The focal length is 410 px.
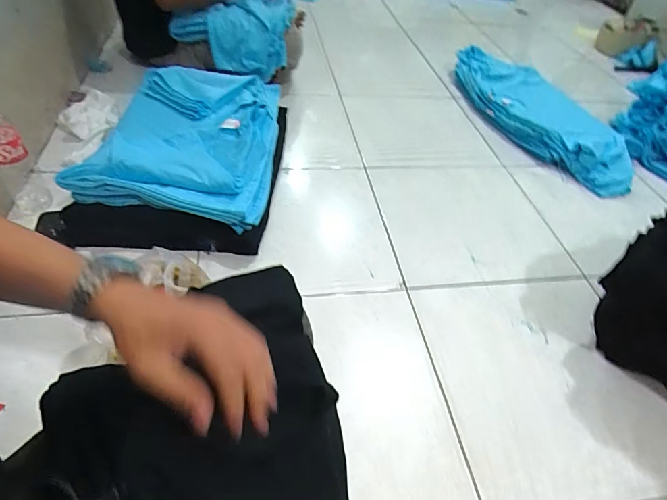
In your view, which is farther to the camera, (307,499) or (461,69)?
(461,69)

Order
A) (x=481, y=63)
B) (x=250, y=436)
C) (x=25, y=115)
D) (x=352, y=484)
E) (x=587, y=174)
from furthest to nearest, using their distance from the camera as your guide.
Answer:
(x=481, y=63) → (x=587, y=174) → (x=25, y=115) → (x=352, y=484) → (x=250, y=436)

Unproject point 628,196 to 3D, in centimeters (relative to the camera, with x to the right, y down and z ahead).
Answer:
(75.9, -13.8, 104.8)

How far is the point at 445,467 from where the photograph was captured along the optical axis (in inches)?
22.64

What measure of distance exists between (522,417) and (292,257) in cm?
49.5

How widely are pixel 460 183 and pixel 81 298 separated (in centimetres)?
84.2

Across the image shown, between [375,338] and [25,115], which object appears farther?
[25,115]

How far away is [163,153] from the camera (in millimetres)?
823

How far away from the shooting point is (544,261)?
0.876 meters

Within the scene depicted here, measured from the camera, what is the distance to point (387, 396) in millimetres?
642

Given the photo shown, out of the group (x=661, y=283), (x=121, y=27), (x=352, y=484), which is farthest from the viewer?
(x=121, y=27)

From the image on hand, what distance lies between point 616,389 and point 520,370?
6.37 inches

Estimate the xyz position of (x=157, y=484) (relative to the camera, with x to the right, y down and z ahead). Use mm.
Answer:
(-164, 218, 378)

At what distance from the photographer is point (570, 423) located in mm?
636

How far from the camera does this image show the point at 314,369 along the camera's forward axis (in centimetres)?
46.0

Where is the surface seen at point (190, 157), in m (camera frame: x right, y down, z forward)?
(-0.284, -0.185, 0.811)

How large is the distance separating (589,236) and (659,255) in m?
0.285

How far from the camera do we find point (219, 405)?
0.318 meters

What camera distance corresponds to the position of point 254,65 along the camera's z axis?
1089 millimetres

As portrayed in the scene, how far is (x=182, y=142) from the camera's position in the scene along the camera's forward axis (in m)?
0.852

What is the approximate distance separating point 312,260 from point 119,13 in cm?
99.4

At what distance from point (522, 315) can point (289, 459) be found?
1.744 ft

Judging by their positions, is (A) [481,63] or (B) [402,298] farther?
(A) [481,63]
